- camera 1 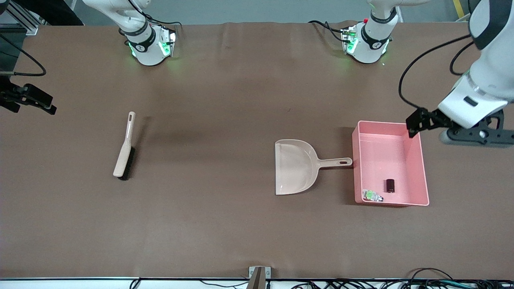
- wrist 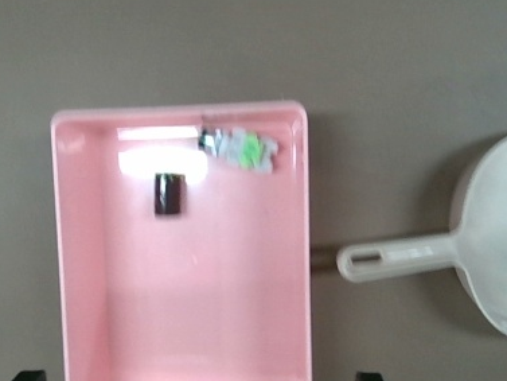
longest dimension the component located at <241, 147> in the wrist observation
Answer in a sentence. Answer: Taking its longest dimension, the component located at <241, 147> in the wrist observation measures about 8.5 cm.
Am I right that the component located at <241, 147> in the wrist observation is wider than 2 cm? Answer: Yes.
